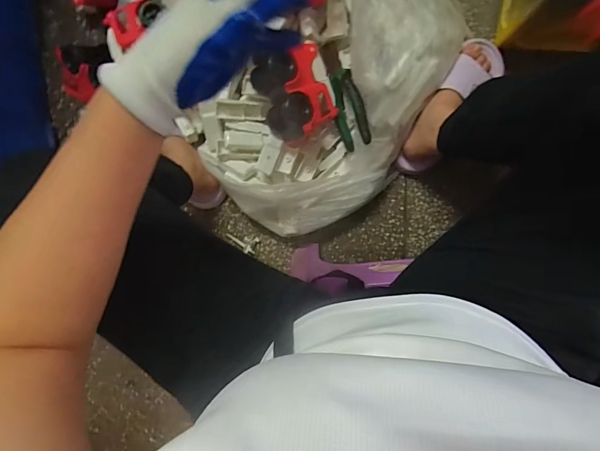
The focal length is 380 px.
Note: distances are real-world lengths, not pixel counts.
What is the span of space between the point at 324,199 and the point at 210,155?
0.230 meters

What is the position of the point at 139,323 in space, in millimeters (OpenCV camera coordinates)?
(-166, 102, 393)

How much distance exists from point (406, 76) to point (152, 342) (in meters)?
0.516

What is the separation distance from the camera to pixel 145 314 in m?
0.399

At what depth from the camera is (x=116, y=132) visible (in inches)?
9.58

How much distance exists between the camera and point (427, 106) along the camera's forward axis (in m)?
0.622

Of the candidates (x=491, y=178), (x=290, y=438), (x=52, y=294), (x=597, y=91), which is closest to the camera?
(x=290, y=438)

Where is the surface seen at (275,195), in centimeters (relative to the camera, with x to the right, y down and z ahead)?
(-4.1, -5.2, 64.9)

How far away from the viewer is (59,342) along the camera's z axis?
0.243 metres

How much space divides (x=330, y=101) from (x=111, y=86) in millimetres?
459

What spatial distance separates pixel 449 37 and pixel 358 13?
0.150 meters

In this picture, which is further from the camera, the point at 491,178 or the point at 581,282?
the point at 491,178

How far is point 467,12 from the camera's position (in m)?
0.647

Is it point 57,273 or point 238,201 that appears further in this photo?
point 238,201

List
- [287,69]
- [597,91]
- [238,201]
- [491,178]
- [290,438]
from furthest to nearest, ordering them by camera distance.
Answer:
[238,201] > [287,69] > [491,178] > [597,91] > [290,438]

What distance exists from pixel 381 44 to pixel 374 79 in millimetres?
51

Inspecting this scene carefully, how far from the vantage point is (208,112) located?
2.214ft

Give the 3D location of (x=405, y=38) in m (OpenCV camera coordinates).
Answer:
(0.160, -0.285, 0.579)

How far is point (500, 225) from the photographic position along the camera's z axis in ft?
1.379

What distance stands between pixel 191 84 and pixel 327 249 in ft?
1.790

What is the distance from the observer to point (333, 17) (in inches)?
24.61

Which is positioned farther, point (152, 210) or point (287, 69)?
point (287, 69)

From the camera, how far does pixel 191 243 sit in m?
0.434
